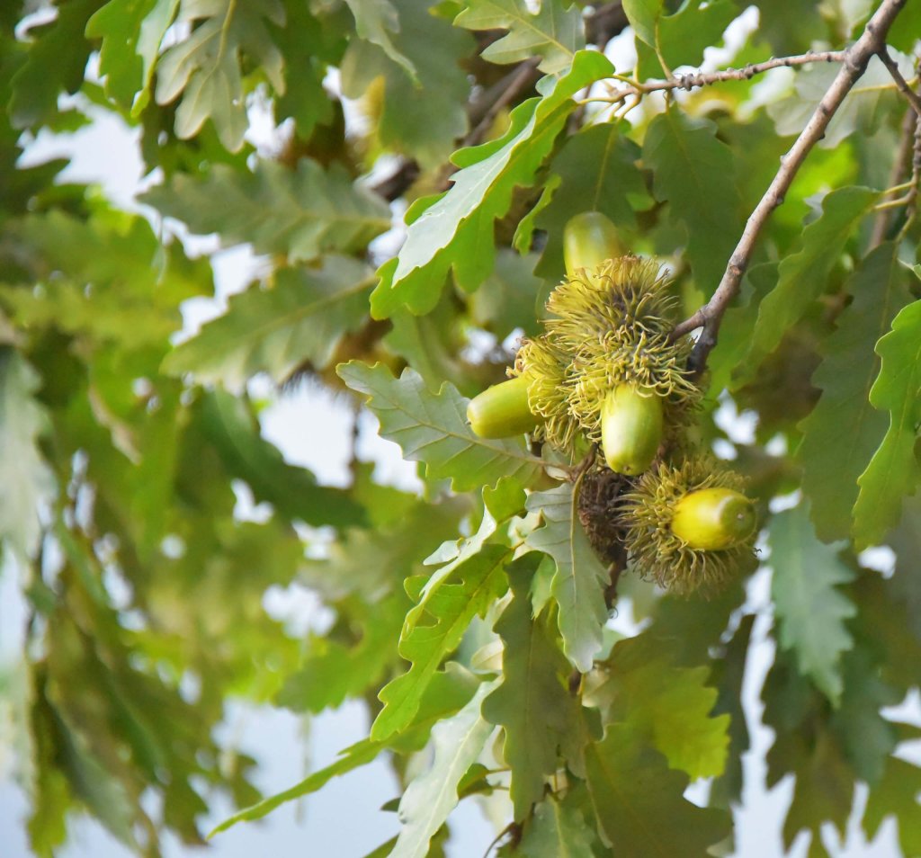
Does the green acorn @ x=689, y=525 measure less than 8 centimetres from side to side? Yes
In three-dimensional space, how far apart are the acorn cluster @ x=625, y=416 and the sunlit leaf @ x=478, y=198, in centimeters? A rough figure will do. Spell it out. Six centimetres
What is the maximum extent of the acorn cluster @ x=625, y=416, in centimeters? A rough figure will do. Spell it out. Nine centimetres
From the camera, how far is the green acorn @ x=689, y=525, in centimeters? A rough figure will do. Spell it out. Forty centimetres
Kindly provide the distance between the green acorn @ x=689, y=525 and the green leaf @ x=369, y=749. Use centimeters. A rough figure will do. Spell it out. Eleven centimetres
